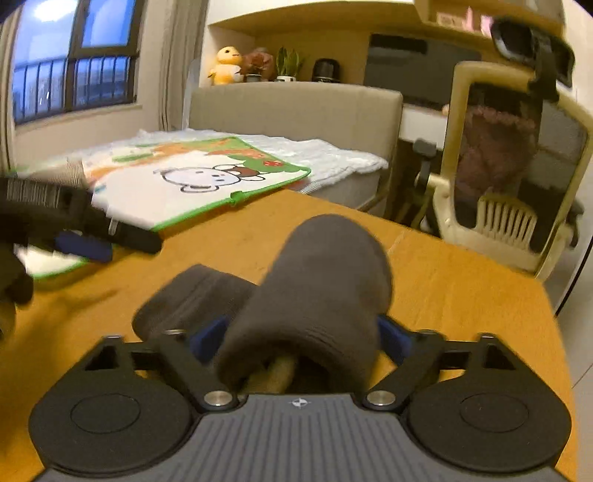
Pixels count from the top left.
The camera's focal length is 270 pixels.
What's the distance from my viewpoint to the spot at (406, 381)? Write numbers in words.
Six centimetres.
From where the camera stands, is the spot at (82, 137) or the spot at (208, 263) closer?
The spot at (208, 263).
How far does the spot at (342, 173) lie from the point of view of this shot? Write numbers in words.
Seventy-seven centimetres.
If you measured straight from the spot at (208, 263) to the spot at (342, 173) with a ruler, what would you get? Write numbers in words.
Fifty-seven centimetres.
